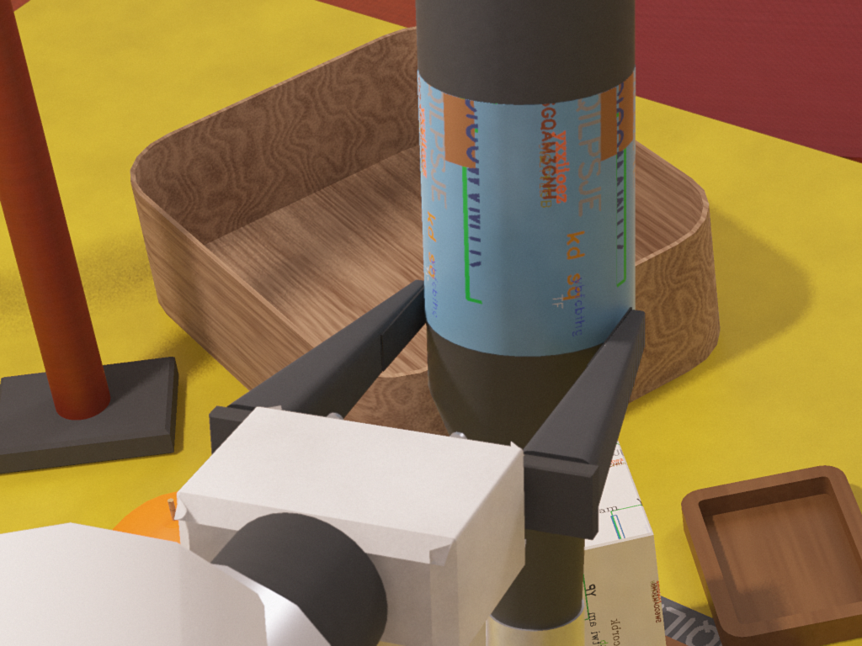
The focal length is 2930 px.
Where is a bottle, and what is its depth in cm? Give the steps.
Pixel: (525, 237)
Edge pixels: (423, 225), (635, 225)
Span in pixels = 635 - 423 = 212 px
True span ~ 5.9 cm
Depth = focal length * true span / span in pixels = 2930 * 5.9 / 212 = 81.5 cm
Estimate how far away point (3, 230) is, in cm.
154.2
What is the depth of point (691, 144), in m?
1.523
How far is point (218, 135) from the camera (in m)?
1.475
